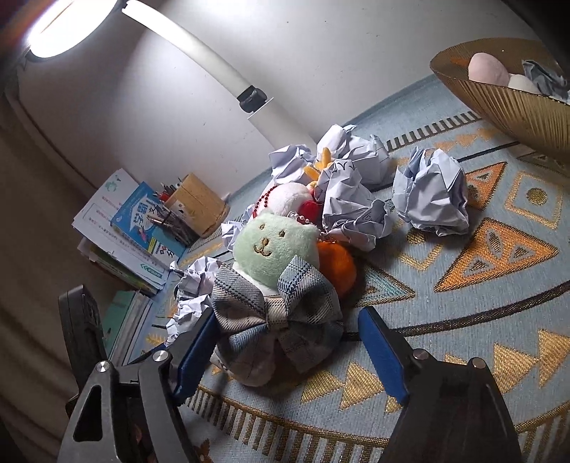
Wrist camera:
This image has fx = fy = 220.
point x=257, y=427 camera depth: 4.6 in
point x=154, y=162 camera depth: 16.8 in
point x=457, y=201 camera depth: 3.5 in
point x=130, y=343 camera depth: 16.4 in
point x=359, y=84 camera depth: 8.7 in
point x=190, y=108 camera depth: 11.9 in
